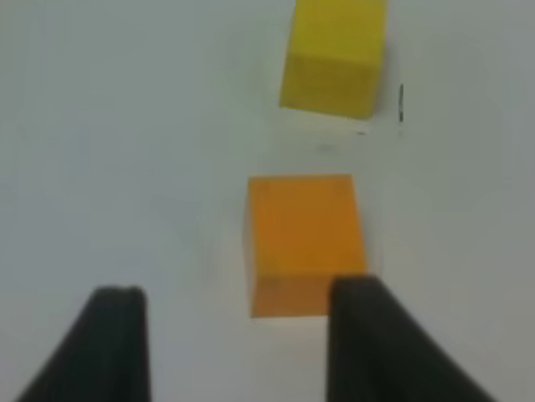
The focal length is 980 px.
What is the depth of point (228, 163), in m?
0.424
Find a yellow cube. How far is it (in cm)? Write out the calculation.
Position in the image: (334, 49)
Endpoints: (286, 44), (383, 59)
Apparent span = √((383 - 286)² + (59 - 44)²) = 98 px
Physical span ≈ 4.1 cm
Distance = focal length · physical span / apparent span = 980 · 4.1 / 98 = 41.0 cm
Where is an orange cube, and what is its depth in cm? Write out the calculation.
Position in the image: (306, 242)
Endpoints: (304, 176), (308, 316)
Apparent span = √((308 - 304)² + (316 - 176)²) = 140 px
Physical span ≈ 5.4 cm
Distance = focal length · physical span / apparent span = 980 · 5.4 / 140 = 37.8 cm
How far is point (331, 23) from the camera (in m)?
0.424
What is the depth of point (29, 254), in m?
0.394
